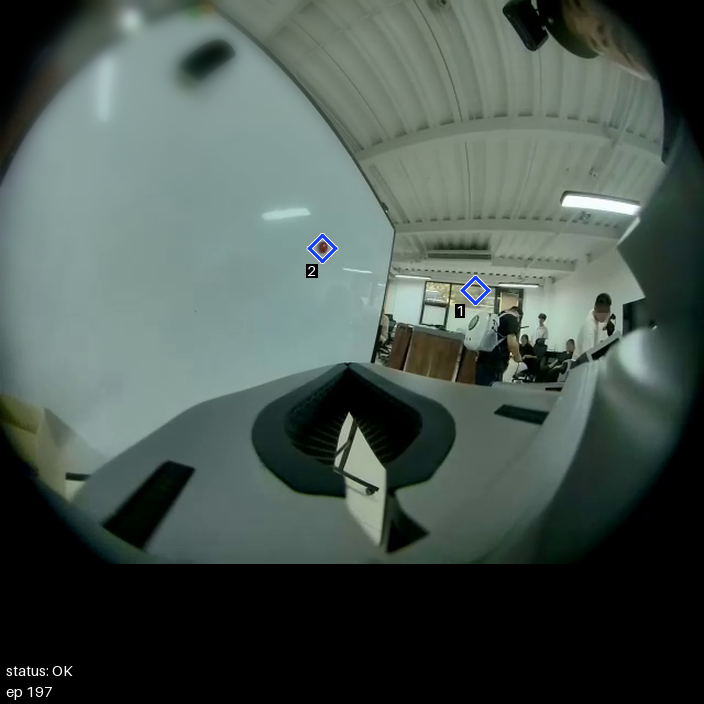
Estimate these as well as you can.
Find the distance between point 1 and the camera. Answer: 164.2 inches
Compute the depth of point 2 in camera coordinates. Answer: 17.4 inches
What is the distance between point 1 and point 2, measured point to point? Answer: 207.3 inches
